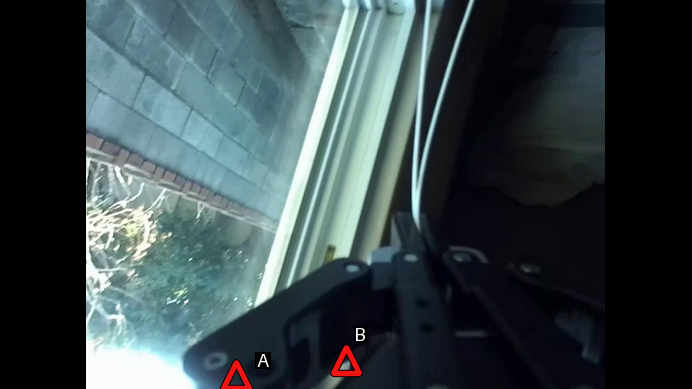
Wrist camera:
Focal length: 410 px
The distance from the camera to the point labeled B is 11.9 centimetres.
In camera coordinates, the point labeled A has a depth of 8.2 centimetres.
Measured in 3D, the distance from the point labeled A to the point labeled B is 4.5 centimetres.
